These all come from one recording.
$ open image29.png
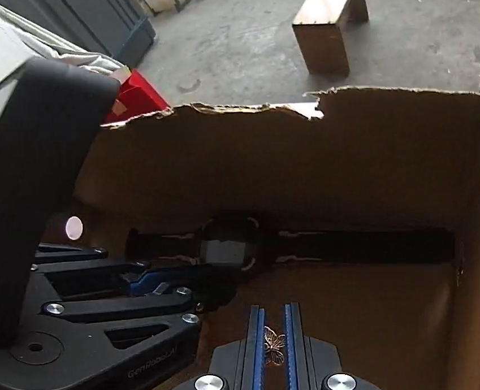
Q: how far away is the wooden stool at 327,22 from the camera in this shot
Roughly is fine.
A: 30 inches
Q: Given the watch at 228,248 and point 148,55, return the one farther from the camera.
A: point 148,55
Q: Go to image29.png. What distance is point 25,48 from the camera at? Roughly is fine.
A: 33 inches
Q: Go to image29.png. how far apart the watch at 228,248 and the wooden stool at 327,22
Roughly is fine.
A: 29 inches
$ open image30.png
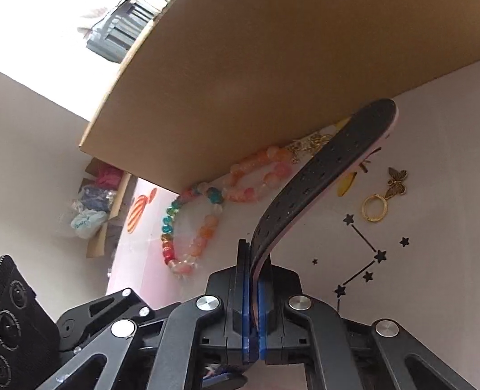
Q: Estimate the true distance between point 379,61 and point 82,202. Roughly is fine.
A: 51 inches
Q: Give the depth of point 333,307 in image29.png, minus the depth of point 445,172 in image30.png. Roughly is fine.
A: 4 inches
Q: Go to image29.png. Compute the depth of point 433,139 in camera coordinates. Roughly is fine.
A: 5 inches
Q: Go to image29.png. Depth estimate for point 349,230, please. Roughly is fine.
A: 8 inches
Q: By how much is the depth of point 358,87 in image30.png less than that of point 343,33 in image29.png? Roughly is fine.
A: 34 inches
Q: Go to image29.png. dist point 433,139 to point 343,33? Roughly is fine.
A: 41 inches
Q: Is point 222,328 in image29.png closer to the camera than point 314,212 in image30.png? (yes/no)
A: no
